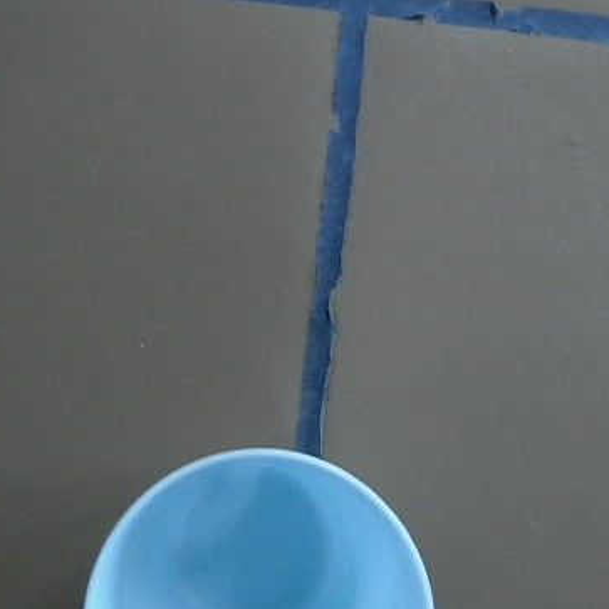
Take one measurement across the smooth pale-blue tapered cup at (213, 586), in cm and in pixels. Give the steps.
Physical size ≈ 7.4 cm
Edges: (87, 606), (418, 555)
Apparent size = √((418 - 87)² + (606 - 555)²) = 335 px
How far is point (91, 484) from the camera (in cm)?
25.2
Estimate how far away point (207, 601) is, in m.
0.246
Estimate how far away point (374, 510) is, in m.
0.180
